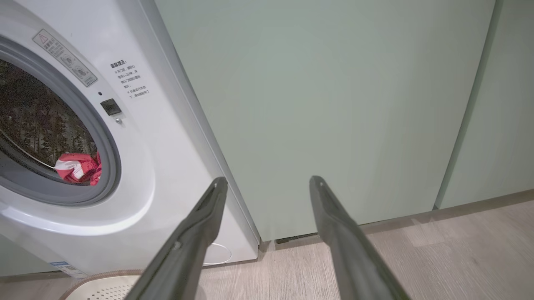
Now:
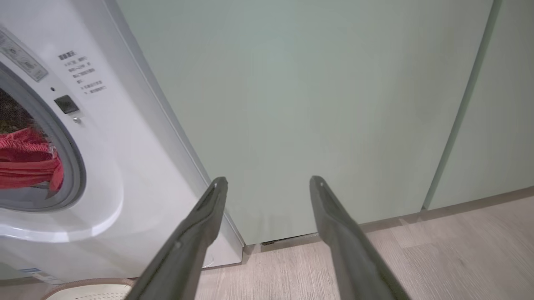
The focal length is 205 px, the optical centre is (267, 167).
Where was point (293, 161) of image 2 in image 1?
[309, 159]
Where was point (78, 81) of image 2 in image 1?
[125, 86]
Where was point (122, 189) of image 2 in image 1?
[153, 184]
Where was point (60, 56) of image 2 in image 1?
[111, 65]
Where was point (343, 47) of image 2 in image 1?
[356, 54]
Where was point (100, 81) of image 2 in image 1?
[144, 86]
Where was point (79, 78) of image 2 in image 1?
[126, 84]
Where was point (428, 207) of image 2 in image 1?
[439, 206]
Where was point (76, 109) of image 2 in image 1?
[119, 111]
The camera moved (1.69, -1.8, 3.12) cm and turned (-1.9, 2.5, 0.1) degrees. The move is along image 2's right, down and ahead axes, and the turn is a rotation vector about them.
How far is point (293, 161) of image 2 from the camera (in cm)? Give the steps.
In image 1: (309, 159)
Lens distortion: small
With the camera's turn undone = (309, 159) rotated by (1.9, -2.5, -0.1) degrees = (300, 152)
Parallax in y = 152 - 161 = -9 px, too small to triangulate
Depth by eye ≈ 35.7 cm
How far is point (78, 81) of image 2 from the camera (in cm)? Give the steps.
In image 1: (125, 86)
Lens distortion: too large to triangulate
Depth by eye ≈ 23.6 cm
